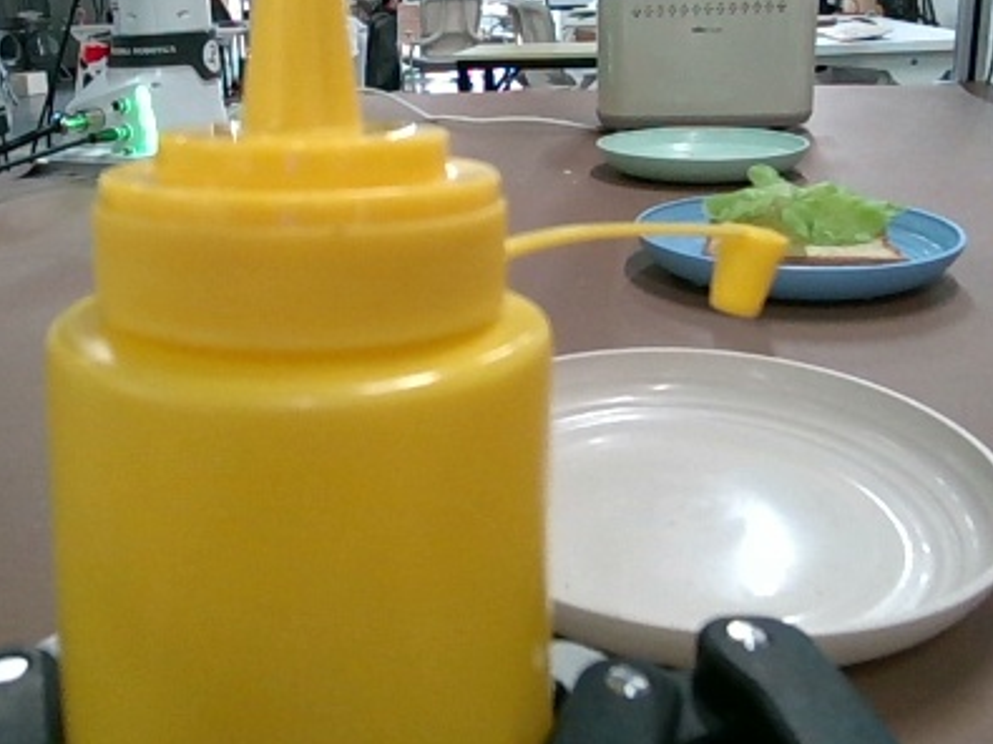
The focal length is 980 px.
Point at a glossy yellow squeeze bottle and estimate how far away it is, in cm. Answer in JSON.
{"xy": [300, 375], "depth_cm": 8.2}
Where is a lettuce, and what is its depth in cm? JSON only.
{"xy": [820, 214], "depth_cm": 60.7}
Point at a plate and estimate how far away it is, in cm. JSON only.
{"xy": [730, 483], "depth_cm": 35.3}
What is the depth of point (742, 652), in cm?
9.9
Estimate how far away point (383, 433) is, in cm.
8.1
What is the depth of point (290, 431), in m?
0.08
